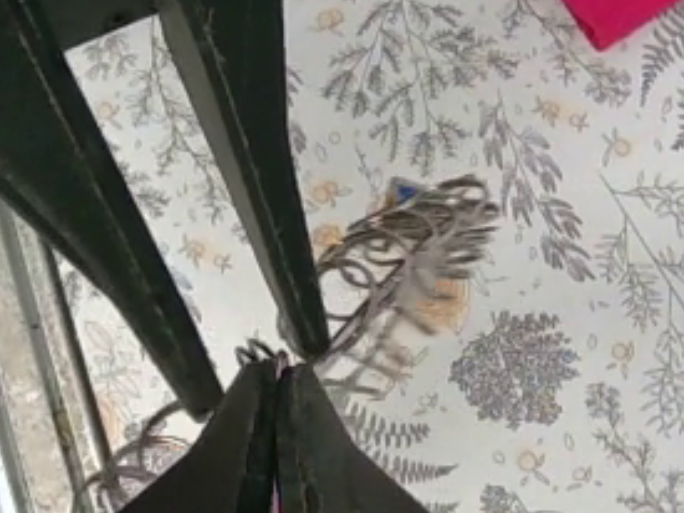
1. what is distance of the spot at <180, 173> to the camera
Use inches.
~20.6 in
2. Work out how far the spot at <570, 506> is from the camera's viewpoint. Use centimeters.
~47.9 cm
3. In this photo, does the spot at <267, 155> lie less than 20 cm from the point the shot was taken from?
Yes
